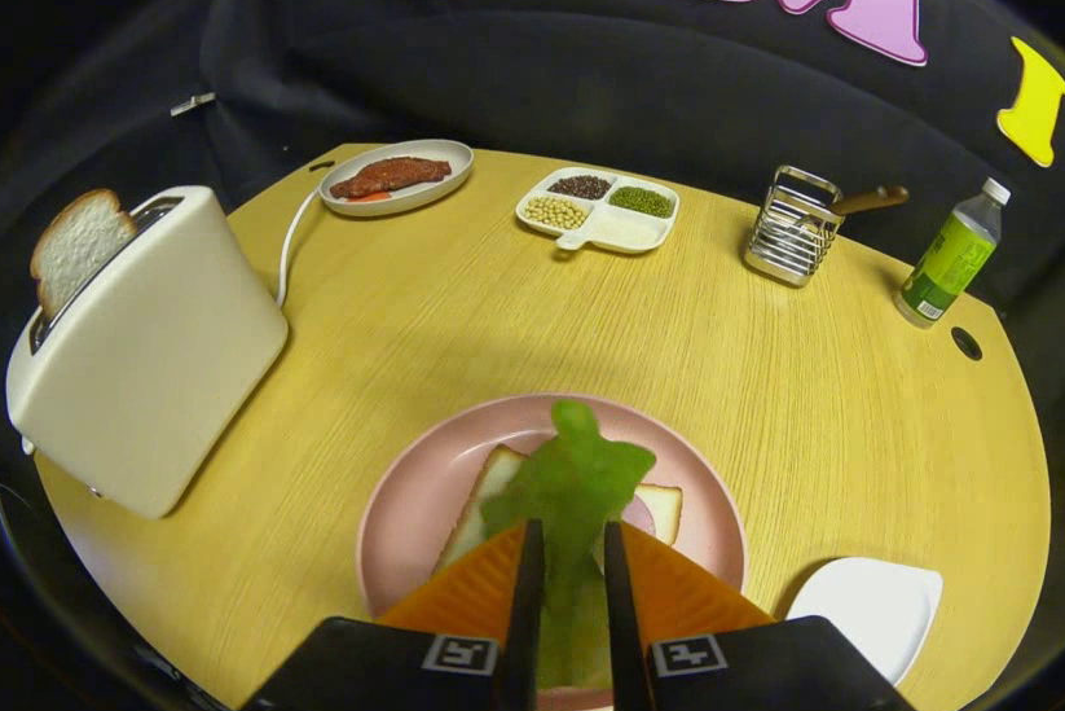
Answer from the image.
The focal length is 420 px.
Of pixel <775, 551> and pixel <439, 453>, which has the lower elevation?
pixel <775, 551>
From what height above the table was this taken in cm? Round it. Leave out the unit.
25
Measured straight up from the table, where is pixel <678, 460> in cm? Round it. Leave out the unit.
2
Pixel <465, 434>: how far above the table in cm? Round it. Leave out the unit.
3
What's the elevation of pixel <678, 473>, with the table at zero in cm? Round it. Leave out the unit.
2
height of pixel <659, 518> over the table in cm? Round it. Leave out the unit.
2
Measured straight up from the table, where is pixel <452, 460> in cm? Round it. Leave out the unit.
2
